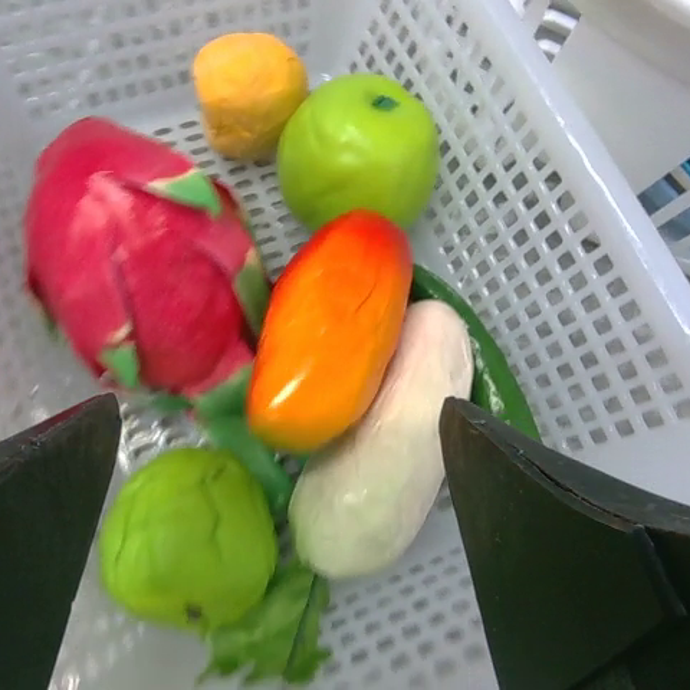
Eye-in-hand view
How big is the gap between the gripper tips and the green fruit @ (189, 538)? Roughly is fine.
Around 74 mm, I'd say.
